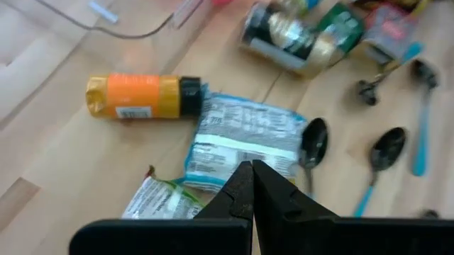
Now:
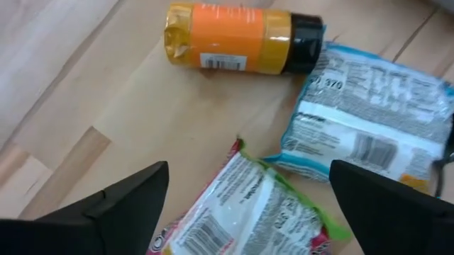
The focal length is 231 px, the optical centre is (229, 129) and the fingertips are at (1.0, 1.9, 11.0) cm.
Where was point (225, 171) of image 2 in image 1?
[139, 192]
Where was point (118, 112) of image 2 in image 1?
[47, 162]
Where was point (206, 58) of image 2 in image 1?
[120, 110]
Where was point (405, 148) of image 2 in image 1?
[270, 157]
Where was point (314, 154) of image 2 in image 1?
[211, 171]
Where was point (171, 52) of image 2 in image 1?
[92, 109]
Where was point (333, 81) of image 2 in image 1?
[216, 118]
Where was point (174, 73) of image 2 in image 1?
[98, 125]
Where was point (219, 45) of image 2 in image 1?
[129, 101]
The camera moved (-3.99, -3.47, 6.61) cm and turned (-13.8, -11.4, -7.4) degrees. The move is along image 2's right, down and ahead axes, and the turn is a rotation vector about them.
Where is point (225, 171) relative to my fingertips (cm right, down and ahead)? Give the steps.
Same point in image 1: (139, 192)
Lens distortion: small
Without the rotation = (139, 192) rotated by (13.8, 11.4, 7.4) degrees = (187, 125)
Parallax in y = 125 − 171 = -46 px
Pixels from centre = 125 − 129 = -4 px
Depth = (focal length × move down − pixels from centre × move ahead) / parallax = (231 × (-3.47) − (-4) × 6.61) / (-46) = (-801.57 − (-26.44)) / (-46) = -775.13 / (-46) = 16.9 cm
Right of the camera = (x − centre x) × depth / focal length = (225 − 229) × 16.9 / 231 = -0.3 cm
Down from the camera = (y − centre y) × depth / focal length = (171 − 129) × 16.9 / 231 = 3.1 cm
Offset = (right, down, depth) − fingertips = (-0.3, 3.1, 16.9) − (1.0, 1.9, 11.0) = (-1.3, 1.2, 5.9) cm
Between the fingers? no
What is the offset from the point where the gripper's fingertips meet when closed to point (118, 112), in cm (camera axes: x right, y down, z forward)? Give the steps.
Same point in image 1: (47, 162)
Lens distortion: small
Without the rotation = (47, 162) rotated by (13.8, 11.4, 7.4) degrees = (112, 87)
Parallax in y = 87 − 112 = -25 px
Pixels from centre = 87 − 129 = -42 px
Depth = (focal length × move down − pixels from centre × move ahead) / parallax = (231 × (-3.47) − (-42) × 6.61) / (-25) = (-801.57 − (-277.62)) / (-25) = -523.95 / (-25) = 21.0 cm
Right of the camera = (x − centre x) × depth / focal length = (118 − 229) × 21.0 / 231 = -10.1 cm
Down from the camera = (y − centre y) × depth / focal length = (112 − 129) × 21.0 / 231 = -1.5 cm
Offset = (right, down, depth) − fingertips = (-10.1, -1.5, 21.0) − (1.0, 1.9, 11.0) = (-11.1, -3.4, 10.0) cm
Between the fingers? no
